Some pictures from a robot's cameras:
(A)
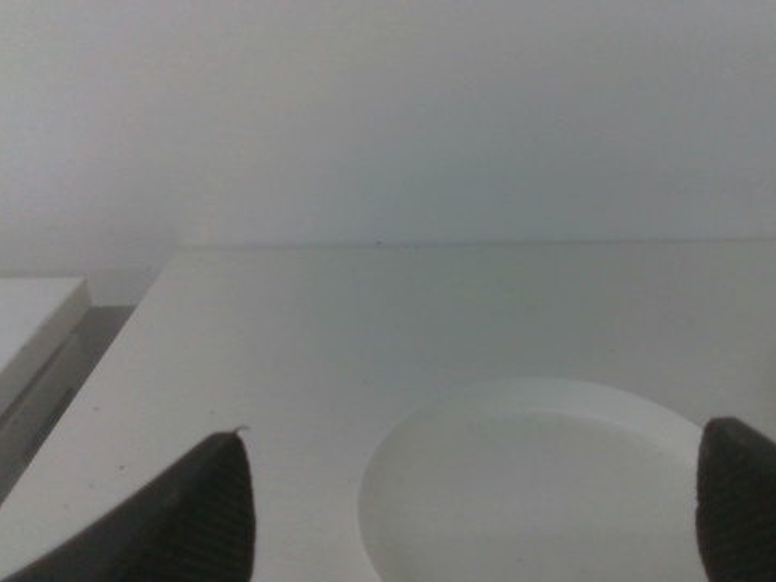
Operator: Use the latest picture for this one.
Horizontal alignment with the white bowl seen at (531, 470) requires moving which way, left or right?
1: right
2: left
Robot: 1: right
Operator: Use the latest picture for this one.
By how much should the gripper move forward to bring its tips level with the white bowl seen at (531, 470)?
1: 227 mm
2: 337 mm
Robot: 1: 227 mm
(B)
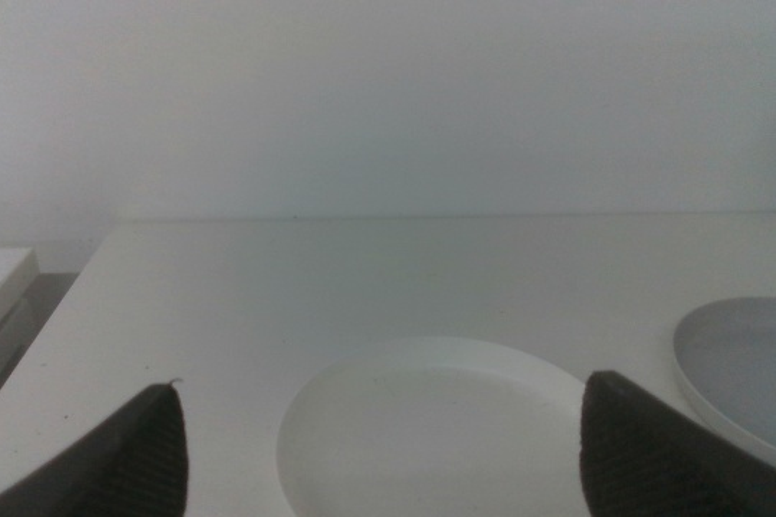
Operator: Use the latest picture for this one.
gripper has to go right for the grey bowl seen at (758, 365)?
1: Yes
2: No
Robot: 1: Yes
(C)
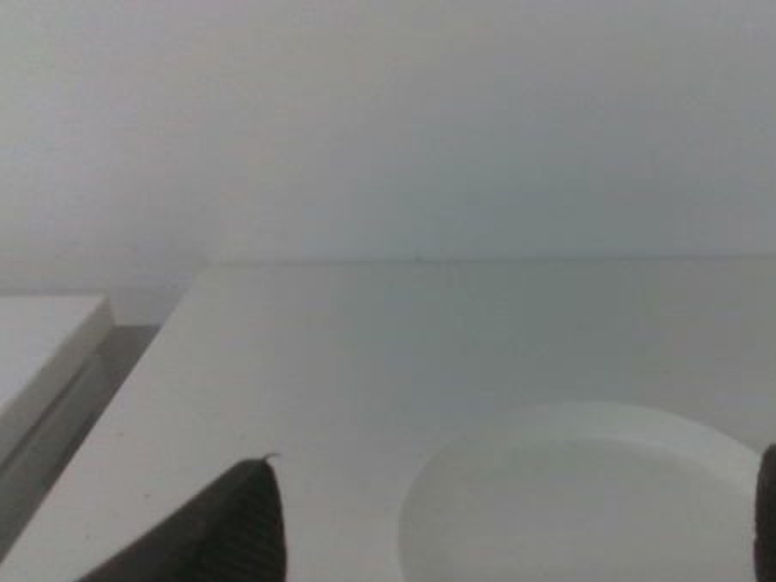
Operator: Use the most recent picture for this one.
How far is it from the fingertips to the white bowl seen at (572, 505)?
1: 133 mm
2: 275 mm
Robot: 2: 275 mm
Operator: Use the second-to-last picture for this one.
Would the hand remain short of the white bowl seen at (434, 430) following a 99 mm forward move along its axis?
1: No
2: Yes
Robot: 2: Yes
